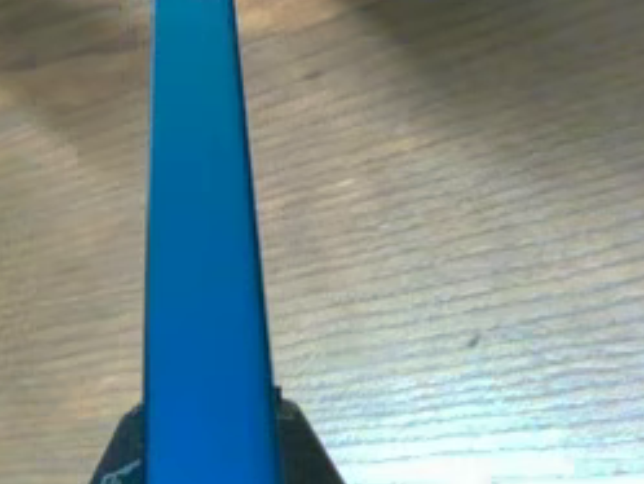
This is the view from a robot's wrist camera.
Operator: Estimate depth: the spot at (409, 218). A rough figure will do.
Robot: 26cm.
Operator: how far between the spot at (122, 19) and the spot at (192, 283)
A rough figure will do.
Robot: 23cm.
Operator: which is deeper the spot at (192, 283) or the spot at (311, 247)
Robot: The spot at (311, 247).
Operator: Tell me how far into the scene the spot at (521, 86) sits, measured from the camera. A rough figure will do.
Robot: 25cm.
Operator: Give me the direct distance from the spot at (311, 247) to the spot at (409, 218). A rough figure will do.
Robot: 3cm.
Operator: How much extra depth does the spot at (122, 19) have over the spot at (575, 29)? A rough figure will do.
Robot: 4cm.
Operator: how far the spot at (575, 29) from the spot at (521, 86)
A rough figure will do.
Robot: 2cm.
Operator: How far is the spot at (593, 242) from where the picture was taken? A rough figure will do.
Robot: 24cm.
